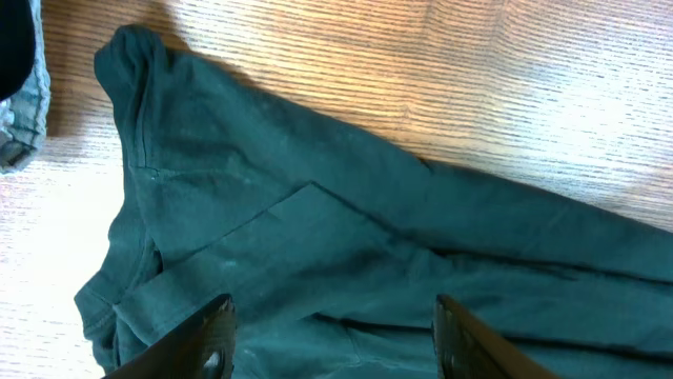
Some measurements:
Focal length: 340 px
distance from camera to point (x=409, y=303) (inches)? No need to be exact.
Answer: 9
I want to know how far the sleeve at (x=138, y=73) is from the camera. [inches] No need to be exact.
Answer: 6
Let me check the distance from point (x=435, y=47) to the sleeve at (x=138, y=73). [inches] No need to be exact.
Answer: 6
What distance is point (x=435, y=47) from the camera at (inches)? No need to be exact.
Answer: 7
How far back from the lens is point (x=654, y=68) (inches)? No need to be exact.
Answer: 7
